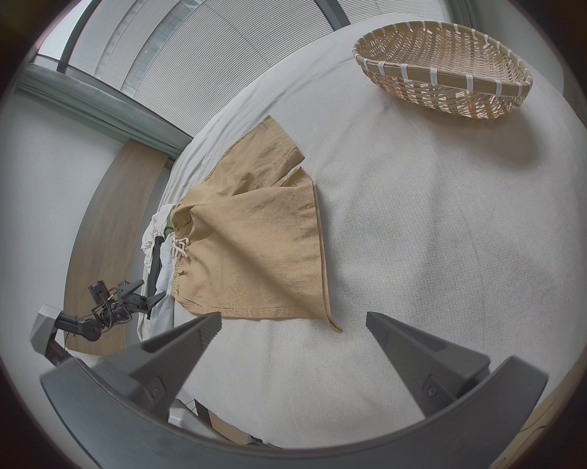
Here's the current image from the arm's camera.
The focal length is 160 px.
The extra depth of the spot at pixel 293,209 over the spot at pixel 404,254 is 6 centimetres.
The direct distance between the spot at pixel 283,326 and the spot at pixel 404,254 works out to 16 centimetres.
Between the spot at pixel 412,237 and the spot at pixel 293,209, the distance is 13 centimetres.
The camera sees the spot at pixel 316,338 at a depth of 15 centimetres.
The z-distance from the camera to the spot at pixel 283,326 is 18 centimetres.
